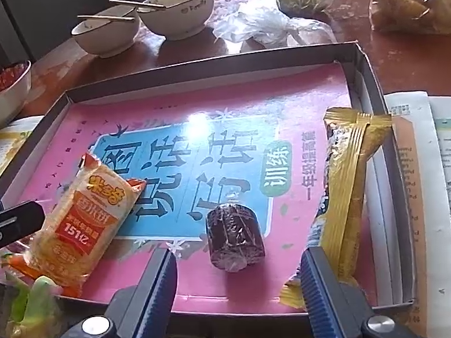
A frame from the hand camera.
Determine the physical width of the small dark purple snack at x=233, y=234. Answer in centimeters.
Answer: about 2.7 centimeters
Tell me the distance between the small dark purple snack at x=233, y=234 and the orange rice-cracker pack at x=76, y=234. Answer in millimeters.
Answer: about 100 millimeters
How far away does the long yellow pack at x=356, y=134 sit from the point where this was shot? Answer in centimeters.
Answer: about 18.1 centimeters
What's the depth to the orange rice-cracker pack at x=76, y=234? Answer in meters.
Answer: about 0.197 meters
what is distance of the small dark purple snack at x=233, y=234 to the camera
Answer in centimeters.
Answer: about 17.2 centimeters
